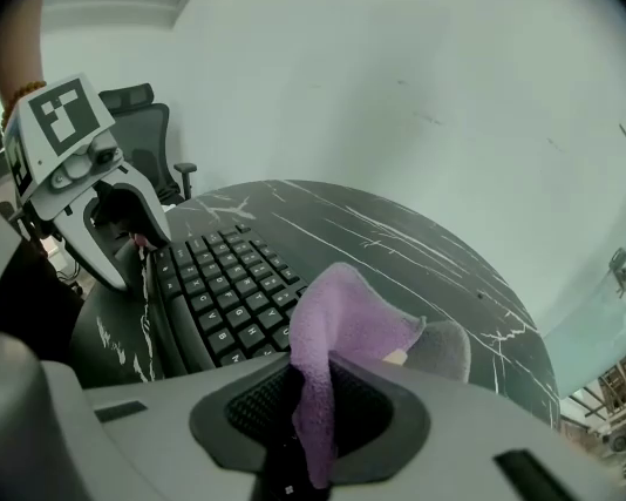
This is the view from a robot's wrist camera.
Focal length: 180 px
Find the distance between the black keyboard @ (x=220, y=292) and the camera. about 13.7 centimeters
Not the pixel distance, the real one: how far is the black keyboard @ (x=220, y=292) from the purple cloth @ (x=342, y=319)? about 10.2 centimeters
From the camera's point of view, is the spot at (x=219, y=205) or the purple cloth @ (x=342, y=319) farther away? the spot at (x=219, y=205)
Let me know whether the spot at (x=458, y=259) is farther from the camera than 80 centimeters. no
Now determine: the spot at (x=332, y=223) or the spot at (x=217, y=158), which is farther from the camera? the spot at (x=217, y=158)
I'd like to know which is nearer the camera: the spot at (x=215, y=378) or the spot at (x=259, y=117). the spot at (x=215, y=378)
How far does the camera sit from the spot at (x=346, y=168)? about 57.6 centimeters
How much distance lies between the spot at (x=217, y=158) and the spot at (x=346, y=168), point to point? about 71.1 centimeters
